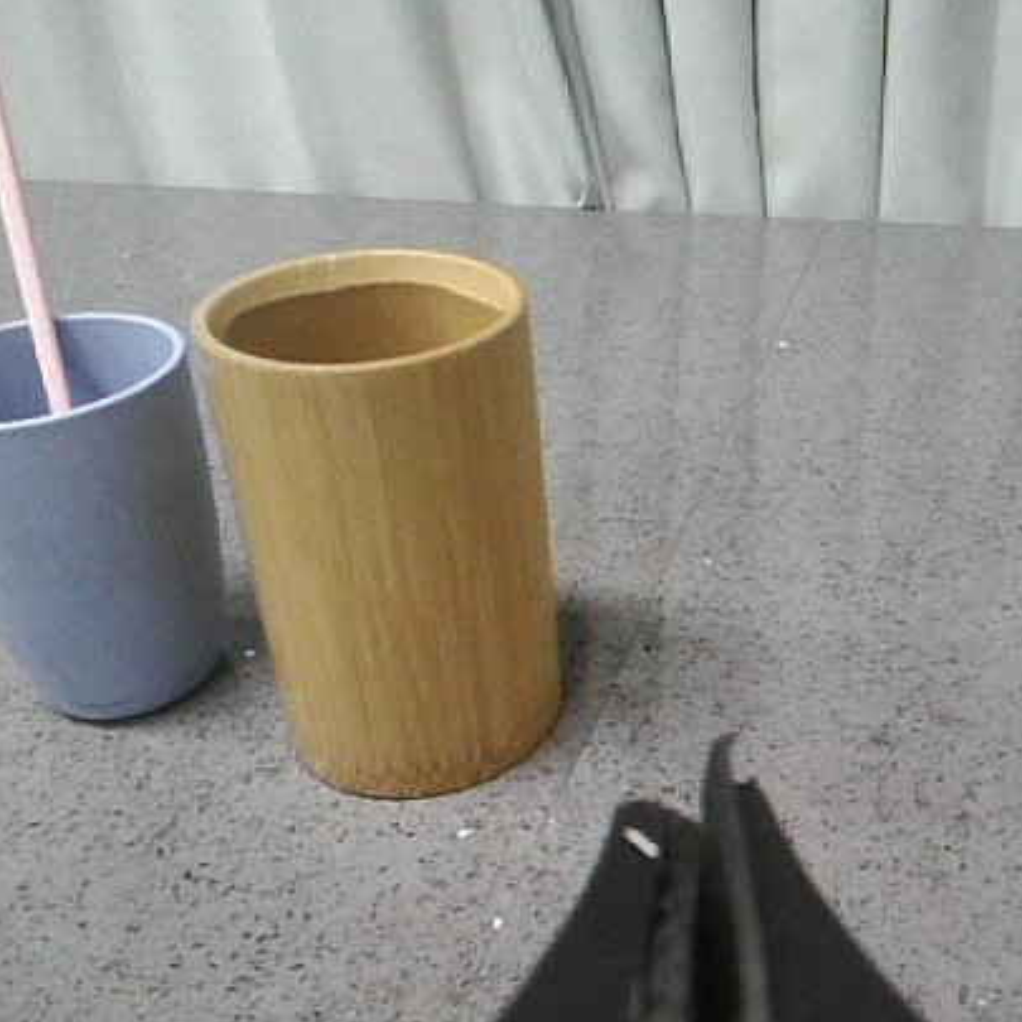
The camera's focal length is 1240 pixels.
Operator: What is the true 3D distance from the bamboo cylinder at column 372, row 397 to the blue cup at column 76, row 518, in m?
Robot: The distance is about 0.105 meters.
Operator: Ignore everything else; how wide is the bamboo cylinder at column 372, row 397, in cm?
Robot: It's about 7.6 centimeters across.
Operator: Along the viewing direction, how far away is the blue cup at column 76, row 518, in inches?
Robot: It's 13.1 inches away.
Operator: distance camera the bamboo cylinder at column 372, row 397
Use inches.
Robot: About 11.2 inches from the camera.
